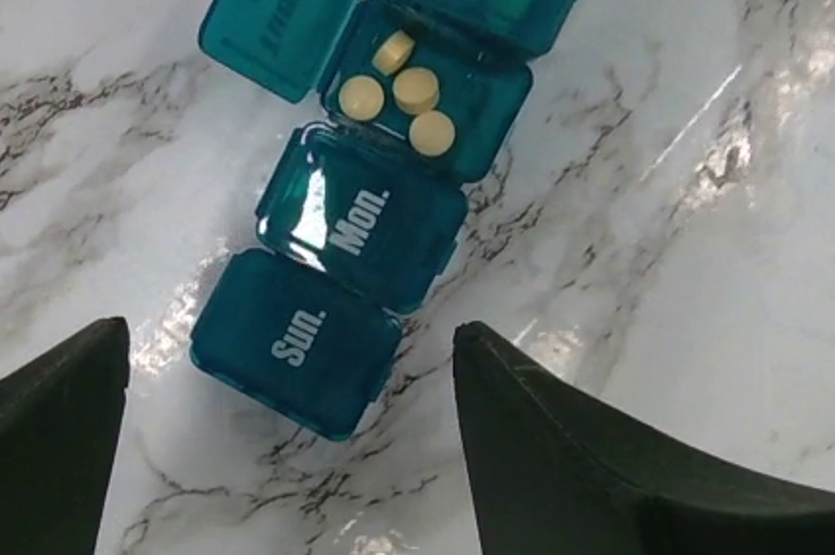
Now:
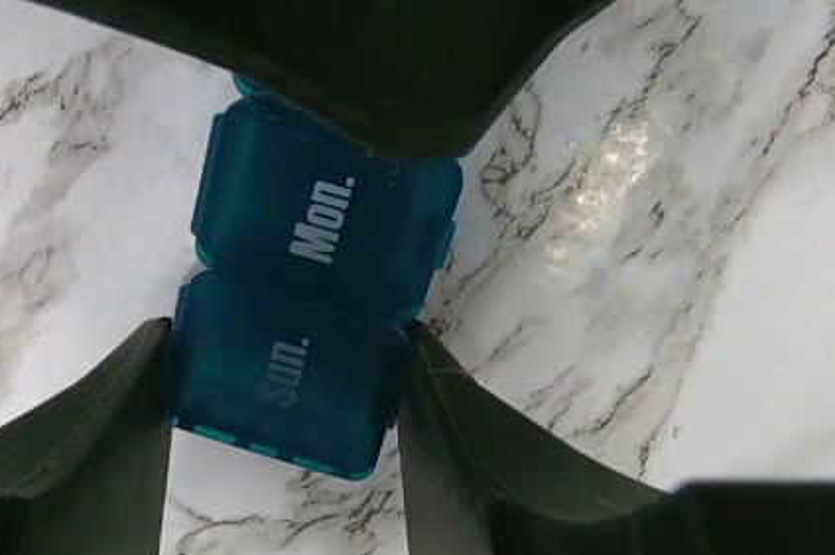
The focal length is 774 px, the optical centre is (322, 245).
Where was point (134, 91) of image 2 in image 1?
[203, 98]
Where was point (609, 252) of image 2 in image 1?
[551, 280]
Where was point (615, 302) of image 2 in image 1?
[552, 322]
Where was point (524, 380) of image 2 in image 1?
hidden
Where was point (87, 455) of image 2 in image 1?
on the gripper
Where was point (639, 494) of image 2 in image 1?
on the gripper
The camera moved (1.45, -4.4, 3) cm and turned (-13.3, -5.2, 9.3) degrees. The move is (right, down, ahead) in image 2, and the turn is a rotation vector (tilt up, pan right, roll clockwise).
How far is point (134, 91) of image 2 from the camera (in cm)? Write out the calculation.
In image 1: (203, 98)
Lens distortion: small
Corrected for the turn = (203, 98) rotated by (13.3, 5.2, -9.3) degrees = (230, -79)
Shift in y = -79 - 91 = -170 px
Pixels from centre = -79 - 245 = -324 px
Depth = (focal length * move down - pixels from centre * move ahead) / shift = (774 * (-4.4) - (-324) * 3) / (-170) = (-3405.6 - (-972)) / (-170) = -2433.6 / (-170) = 14.3 cm
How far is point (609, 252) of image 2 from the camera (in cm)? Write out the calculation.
In image 1: (551, 280)
Lens distortion: small
Corrected for the turn = (551, 280) rotated by (13.3, 5.2, -9.3) degrees = (624, 51)
Shift in y = 51 - 252 = -201 px
Pixels from centre = 51 - 245 = -194 px
Depth = (focal length * move down - pixels from centre * move ahead) / shift = (774 * (-4.4) - (-194) * 3) / (-201) = (-3405.6 - (-582)) / (-201) = -2823.6 / (-201) = 14.0 cm
